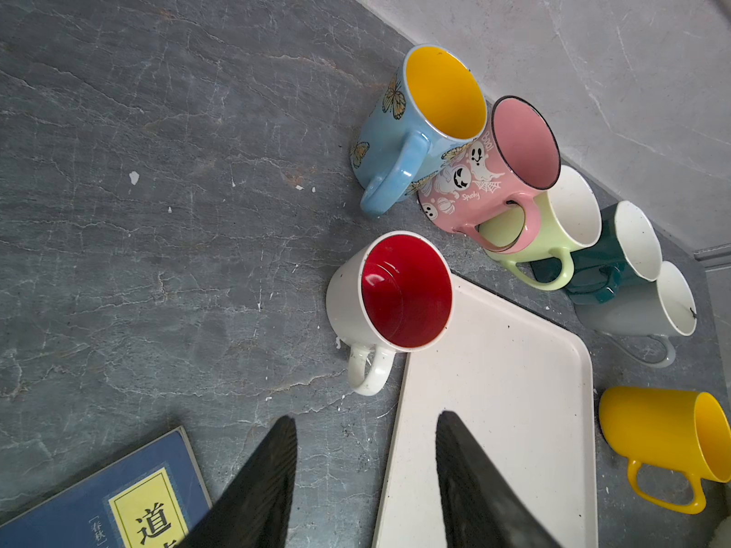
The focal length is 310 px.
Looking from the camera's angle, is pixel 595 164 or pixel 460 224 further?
pixel 595 164

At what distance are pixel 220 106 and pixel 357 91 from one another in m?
0.154

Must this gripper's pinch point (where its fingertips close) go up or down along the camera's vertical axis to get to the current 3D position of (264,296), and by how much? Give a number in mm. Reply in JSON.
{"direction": "up", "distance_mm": 30}

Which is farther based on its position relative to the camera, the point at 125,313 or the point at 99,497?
the point at 125,313

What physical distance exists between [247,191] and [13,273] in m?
0.158

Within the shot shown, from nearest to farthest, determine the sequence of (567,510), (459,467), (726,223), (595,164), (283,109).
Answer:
(459,467)
(283,109)
(567,510)
(595,164)
(726,223)

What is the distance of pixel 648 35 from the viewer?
1.237 ft

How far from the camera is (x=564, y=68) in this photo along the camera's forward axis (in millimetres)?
433

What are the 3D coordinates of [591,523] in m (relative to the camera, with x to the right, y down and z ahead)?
(0.248, 0.255, 0.345)

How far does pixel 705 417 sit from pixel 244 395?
501 mm

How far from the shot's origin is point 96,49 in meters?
0.248

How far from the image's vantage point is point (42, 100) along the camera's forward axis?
8.87 inches

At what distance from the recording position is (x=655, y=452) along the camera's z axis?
34.8 centimetres

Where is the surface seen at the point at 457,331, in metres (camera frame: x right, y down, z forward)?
(0.099, 0.057, 0.332)

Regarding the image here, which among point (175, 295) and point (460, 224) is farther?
point (460, 224)

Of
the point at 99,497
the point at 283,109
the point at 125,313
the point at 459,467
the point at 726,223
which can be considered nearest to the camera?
the point at 459,467

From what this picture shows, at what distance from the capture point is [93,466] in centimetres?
19.6

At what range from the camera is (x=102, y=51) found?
249 millimetres

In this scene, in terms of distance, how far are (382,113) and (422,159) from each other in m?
0.059

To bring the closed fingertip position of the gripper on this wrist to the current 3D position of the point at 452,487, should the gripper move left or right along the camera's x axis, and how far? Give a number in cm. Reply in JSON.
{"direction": "right", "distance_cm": 2.1}

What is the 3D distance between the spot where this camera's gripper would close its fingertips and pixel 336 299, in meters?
0.160

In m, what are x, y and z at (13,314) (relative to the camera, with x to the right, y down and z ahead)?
(-0.221, 0.024, 0.196)

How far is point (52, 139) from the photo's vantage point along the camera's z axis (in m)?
0.223

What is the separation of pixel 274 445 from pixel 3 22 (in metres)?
0.361

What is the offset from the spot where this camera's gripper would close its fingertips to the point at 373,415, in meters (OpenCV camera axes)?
(0.006, 0.070, 0.180)

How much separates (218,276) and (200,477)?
0.131 m

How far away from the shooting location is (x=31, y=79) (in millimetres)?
225
